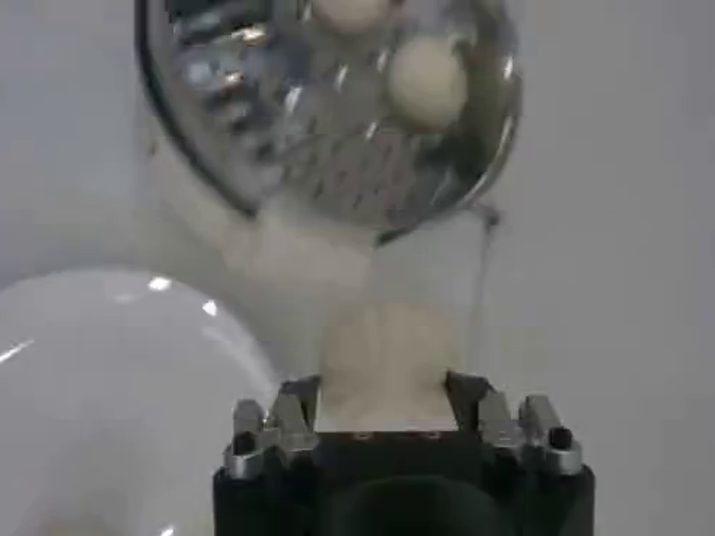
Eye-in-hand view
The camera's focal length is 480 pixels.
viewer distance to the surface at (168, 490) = 41.7 centimetres
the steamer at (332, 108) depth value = 39.4 centimetres
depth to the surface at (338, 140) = 39.3 centimetres
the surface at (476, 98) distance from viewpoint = 42.1 centimetres
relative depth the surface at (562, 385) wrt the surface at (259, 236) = 29.6 centimetres
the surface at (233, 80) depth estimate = 35.5 centimetres
